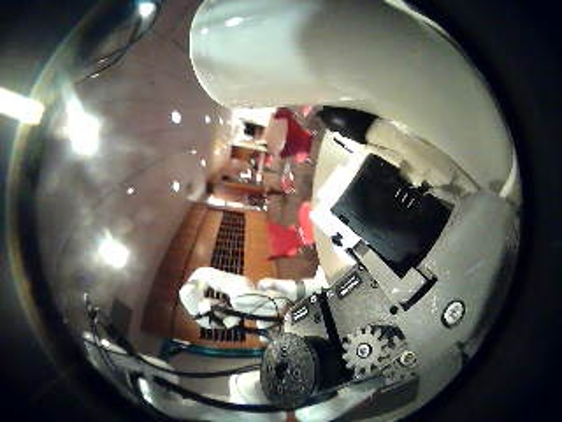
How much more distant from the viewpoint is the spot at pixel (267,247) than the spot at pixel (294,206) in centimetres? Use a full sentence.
Behind the spot at pixel (294,206), at a greater camera distance, sits the spot at pixel (267,247), by 100 centimetres.
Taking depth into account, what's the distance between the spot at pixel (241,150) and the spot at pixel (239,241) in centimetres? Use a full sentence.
Going straight from the spot at pixel (241,150) to the spot at pixel (239,241) covers 384 centimetres.
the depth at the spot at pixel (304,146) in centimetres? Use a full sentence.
The image puts the spot at pixel (304,146) at a depth of 153 centimetres.
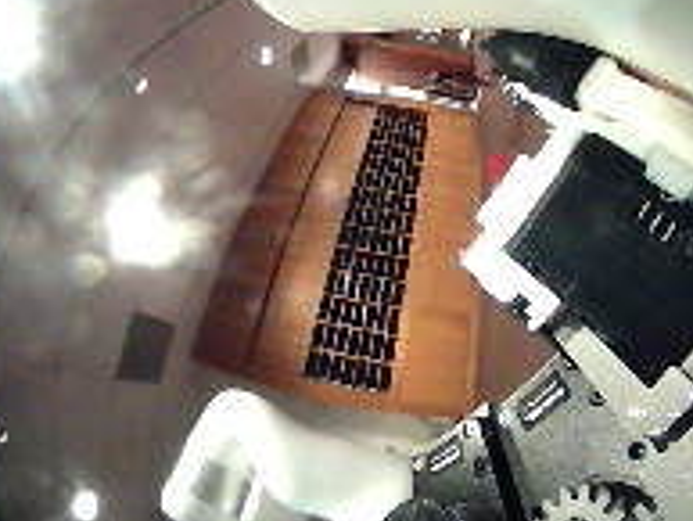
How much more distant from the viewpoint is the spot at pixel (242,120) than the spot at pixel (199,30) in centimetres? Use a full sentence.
Behind the spot at pixel (199,30), at a greater camera distance, sits the spot at pixel (242,120), by 104 centimetres.
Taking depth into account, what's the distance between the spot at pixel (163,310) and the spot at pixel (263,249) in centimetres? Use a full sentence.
Going straight from the spot at pixel (163,310) to the spot at pixel (263,249) covers 124 centimetres.
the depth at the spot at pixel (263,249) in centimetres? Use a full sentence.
The image puts the spot at pixel (263,249) at a depth of 314 centimetres.
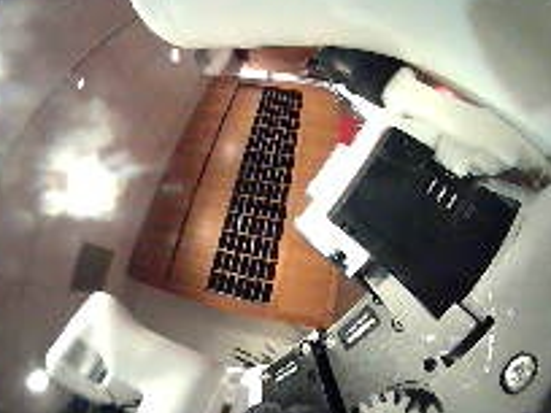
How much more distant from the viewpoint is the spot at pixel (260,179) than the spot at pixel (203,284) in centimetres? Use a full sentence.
Behind the spot at pixel (203,284), at a greater camera distance, sits the spot at pixel (260,179), by 51 centimetres.
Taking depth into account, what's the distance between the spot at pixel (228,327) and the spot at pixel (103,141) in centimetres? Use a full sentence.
Going straight from the spot at pixel (228,327) to the spot at pixel (103,141) covers 279 centimetres.
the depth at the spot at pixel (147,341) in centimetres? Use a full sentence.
The image puts the spot at pixel (147,341) at a depth of 20 centimetres.
